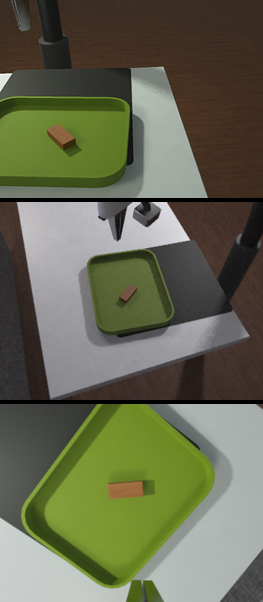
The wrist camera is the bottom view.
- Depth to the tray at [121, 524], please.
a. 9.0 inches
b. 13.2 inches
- b
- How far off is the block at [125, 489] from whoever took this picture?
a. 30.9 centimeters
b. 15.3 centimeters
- a
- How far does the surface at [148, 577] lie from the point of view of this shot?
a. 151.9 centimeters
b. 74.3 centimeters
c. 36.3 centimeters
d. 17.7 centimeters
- c
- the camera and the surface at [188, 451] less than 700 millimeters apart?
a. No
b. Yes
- b
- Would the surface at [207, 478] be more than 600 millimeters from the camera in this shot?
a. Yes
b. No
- b
